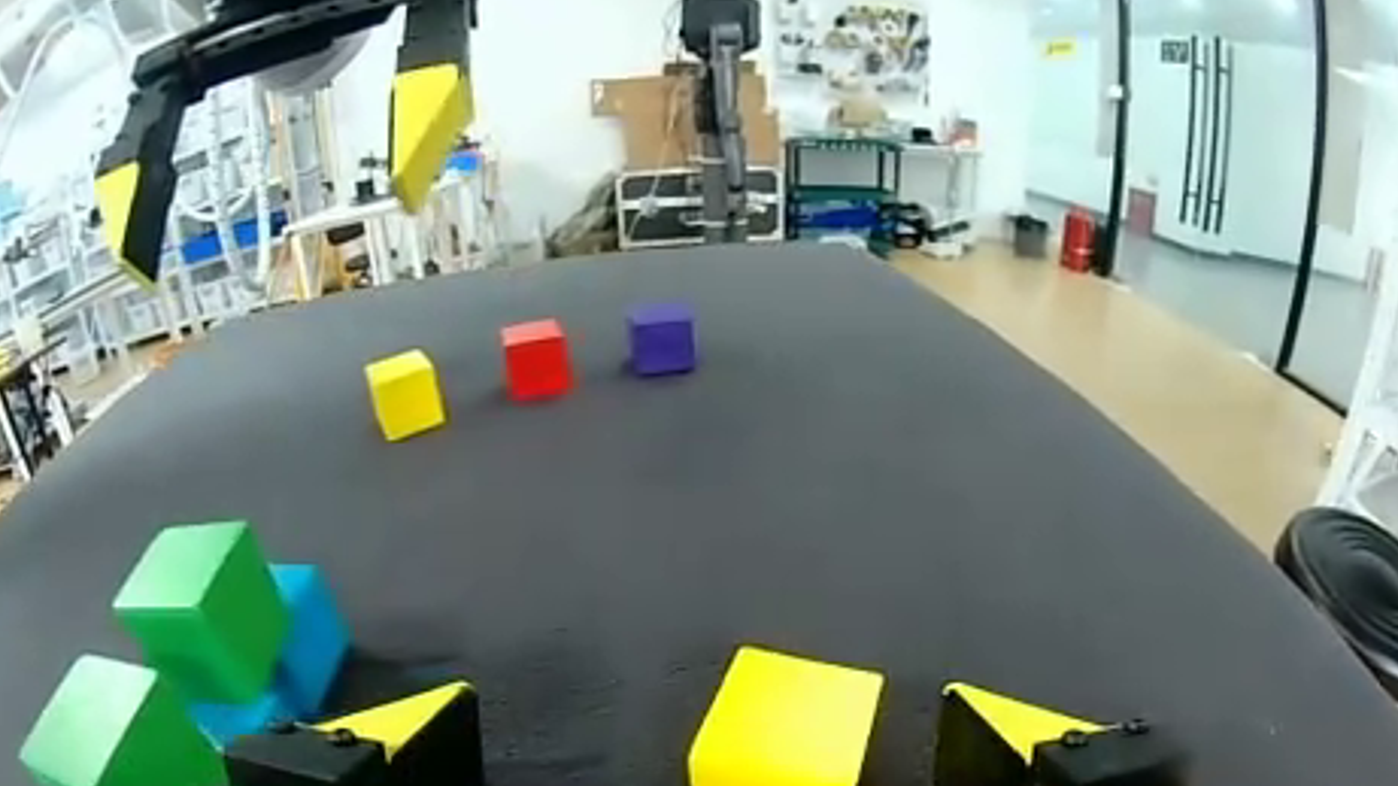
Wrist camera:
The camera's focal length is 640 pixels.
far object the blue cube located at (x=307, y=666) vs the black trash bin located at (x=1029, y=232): the black trash bin
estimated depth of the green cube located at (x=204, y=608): 0.094m
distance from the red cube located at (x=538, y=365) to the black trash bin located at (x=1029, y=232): 4.685m
